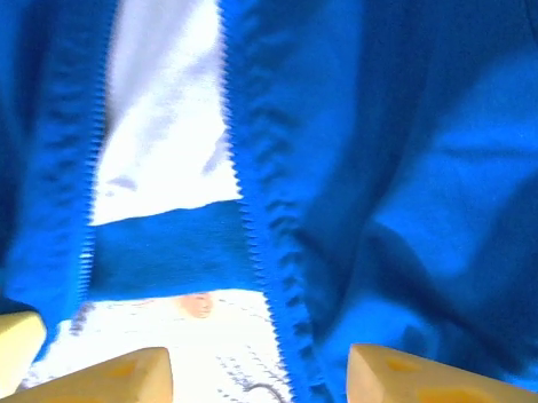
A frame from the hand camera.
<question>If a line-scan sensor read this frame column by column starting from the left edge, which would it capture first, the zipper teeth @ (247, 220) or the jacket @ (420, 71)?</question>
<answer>the zipper teeth</answer>
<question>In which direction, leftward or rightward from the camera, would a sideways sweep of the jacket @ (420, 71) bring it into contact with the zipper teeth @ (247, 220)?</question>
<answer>leftward</answer>
